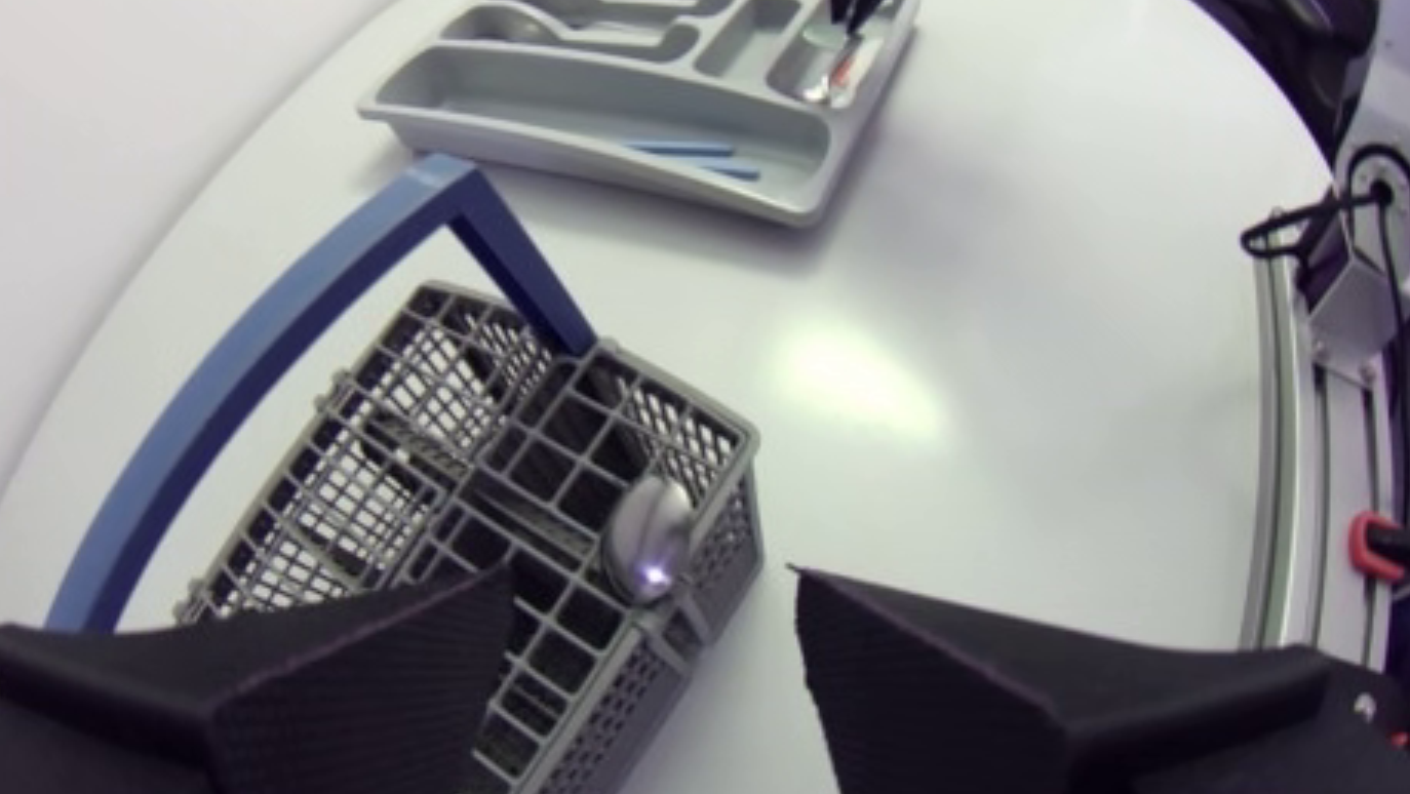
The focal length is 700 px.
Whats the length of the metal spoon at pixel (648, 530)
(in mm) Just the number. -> 35
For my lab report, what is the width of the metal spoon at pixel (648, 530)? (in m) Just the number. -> 0.023
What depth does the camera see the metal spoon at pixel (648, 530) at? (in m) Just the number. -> 0.177
